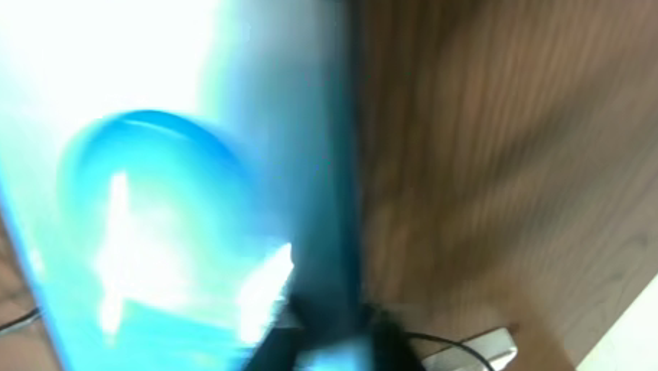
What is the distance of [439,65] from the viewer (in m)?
0.201

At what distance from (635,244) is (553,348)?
306 millimetres

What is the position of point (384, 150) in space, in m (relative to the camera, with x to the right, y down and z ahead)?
(0.028, -0.017, 0.233)

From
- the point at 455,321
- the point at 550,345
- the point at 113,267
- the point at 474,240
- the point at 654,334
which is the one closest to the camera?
the point at 113,267

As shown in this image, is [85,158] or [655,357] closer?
[85,158]

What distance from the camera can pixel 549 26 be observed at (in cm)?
20.1

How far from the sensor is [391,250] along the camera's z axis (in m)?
0.313

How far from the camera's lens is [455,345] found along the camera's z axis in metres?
0.516

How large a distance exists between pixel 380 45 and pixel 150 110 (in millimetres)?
114

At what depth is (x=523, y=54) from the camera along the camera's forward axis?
210mm

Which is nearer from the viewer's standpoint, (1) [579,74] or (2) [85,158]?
(2) [85,158]

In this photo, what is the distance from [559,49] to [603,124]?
0.287ft

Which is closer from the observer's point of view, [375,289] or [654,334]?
[375,289]

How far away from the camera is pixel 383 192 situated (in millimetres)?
261

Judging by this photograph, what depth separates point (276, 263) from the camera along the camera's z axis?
102mm

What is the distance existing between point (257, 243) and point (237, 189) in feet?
0.042

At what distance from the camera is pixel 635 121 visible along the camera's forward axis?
0.283 meters

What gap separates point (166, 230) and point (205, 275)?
0.045 ft

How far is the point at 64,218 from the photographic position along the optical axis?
108 millimetres

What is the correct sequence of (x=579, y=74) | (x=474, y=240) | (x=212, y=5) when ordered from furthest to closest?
(x=474, y=240), (x=579, y=74), (x=212, y=5)

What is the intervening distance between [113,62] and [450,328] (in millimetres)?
457

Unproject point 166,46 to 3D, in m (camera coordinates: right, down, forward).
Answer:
(-0.030, -0.025, 0.085)

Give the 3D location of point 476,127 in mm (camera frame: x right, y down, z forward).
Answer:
(77, -30, 241)
